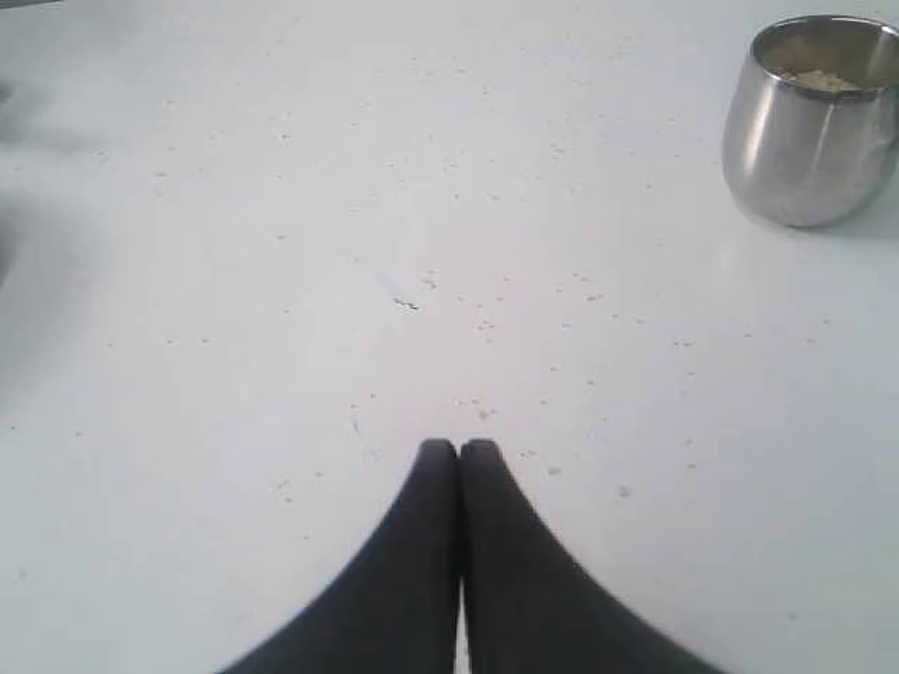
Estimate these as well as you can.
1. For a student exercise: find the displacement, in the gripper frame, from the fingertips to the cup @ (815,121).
14.6 cm to the right, 4.3 cm up, 18.8 cm forward
